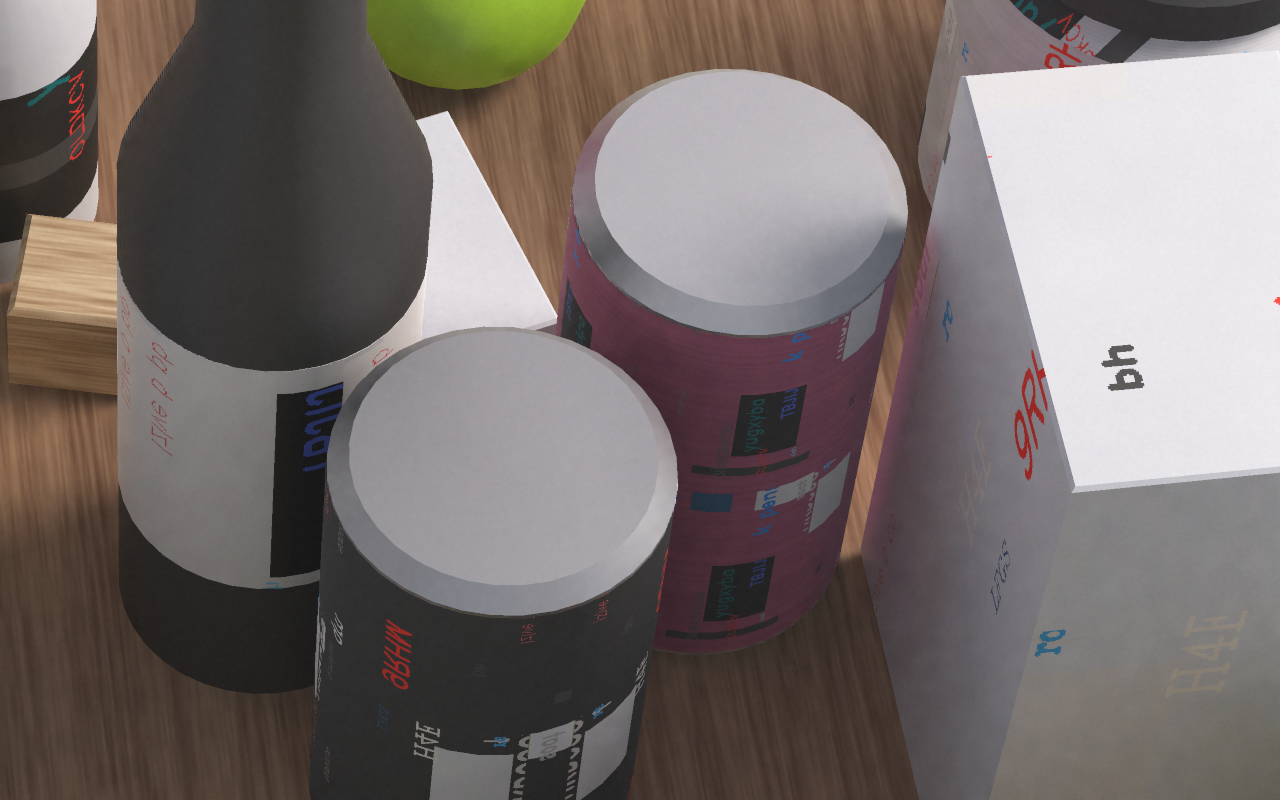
<question>Where along the depth axis is the can near 489,574, counting from the camera? Roughly is fine.</question>
<answer>0.92 metres.</answer>
<question>How far is it from the cube near 64,306 over to the can near 489,574? Roughly is fine.</question>
<answer>0.18 metres.</answer>
<question>I'm checking: the cube near 64,306 further than 2 metres from the camera?</question>
<answer>No.</answer>
<question>What's the camera depth reading for pixel 609,273? Roughly is fine.</question>
<answer>0.96 metres.</answer>
<question>Give me the depth of pixel 1074,634. Roughly is fine.</question>
<answer>0.93 metres.</answer>
<question>From where this photo was taken, how far away is pixel 921,584? Roughly is fine.</question>
<answer>1.02 metres.</answer>
<question>Distance of pixel 85,324 relative to pixel 759,425? Roughly is fine.</question>
<answer>0.16 metres.</answer>
<question>Tell me the distance from the camera to pixel 759,425. Roughly is fine.</question>
<answer>0.98 metres.</answer>
